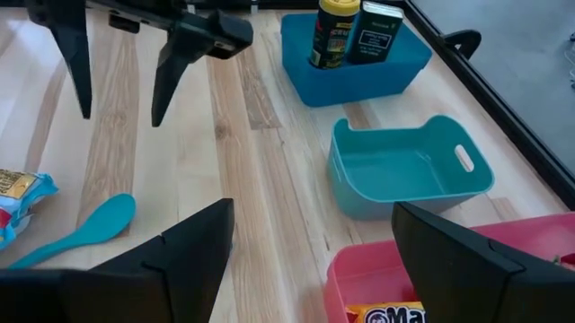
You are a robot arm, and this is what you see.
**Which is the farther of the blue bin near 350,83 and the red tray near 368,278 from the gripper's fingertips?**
blue bin

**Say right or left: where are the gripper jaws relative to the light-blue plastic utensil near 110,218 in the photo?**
right

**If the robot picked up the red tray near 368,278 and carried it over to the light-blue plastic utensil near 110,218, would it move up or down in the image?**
up

